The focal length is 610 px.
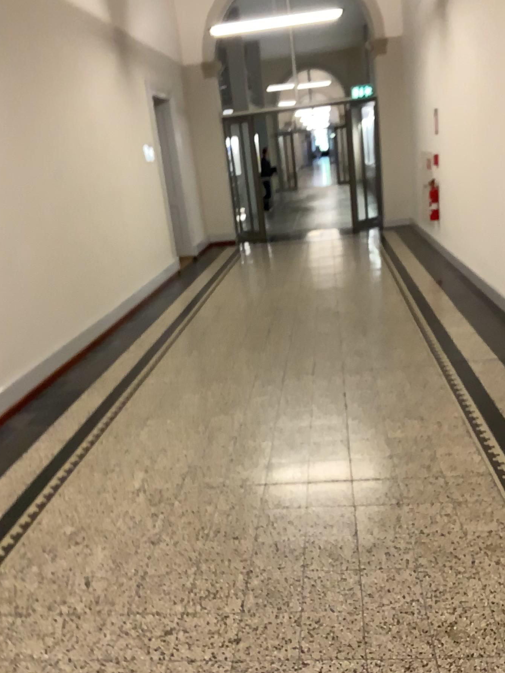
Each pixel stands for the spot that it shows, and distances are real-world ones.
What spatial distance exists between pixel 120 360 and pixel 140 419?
125 centimetres

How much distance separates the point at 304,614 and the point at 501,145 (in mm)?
3911

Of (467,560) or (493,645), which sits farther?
(467,560)

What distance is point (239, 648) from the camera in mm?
1914

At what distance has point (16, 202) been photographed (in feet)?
14.3

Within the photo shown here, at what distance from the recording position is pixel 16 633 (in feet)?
6.86

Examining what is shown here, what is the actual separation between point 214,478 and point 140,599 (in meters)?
0.82

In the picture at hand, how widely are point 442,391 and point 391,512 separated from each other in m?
1.30

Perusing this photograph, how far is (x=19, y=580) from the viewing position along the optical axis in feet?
7.76

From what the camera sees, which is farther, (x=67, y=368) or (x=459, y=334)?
(x=67, y=368)

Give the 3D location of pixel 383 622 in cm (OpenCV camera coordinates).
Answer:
(41, 90, 193)

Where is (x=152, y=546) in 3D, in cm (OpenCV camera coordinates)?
(-40, 84, 246)

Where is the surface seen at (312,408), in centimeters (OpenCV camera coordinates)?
(35, 42, 355)

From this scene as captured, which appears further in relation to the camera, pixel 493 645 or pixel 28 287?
pixel 28 287

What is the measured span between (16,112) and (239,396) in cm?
269

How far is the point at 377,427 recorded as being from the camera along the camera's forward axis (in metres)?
3.22

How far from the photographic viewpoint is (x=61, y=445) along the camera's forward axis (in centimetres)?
346

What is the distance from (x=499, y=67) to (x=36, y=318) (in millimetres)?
3936

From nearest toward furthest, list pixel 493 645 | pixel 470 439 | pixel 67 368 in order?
pixel 493 645 → pixel 470 439 → pixel 67 368

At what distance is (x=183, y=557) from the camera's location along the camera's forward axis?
7.76 ft

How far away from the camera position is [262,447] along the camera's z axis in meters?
3.15

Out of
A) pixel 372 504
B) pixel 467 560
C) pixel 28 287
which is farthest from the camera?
pixel 28 287

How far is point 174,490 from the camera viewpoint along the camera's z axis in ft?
9.38
